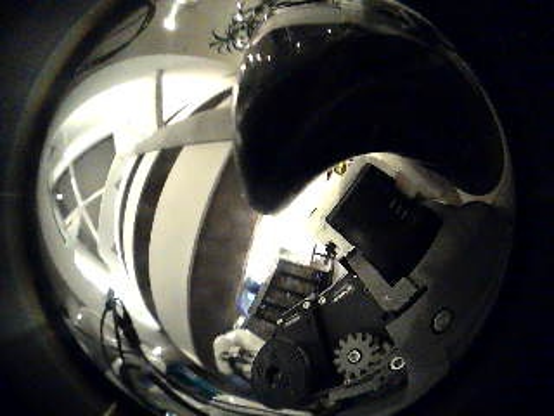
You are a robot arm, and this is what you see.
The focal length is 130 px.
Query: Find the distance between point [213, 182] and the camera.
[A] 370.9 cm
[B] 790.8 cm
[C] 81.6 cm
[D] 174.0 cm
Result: [D]
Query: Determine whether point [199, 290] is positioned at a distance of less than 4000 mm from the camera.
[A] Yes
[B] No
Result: [A]
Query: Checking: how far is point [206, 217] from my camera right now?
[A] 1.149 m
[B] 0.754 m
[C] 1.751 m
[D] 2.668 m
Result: [C]
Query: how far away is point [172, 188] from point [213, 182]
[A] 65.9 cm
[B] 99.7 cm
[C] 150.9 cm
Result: [B]
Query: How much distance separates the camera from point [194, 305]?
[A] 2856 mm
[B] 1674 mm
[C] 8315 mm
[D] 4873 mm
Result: [B]
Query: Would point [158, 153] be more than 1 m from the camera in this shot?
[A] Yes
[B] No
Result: [A]
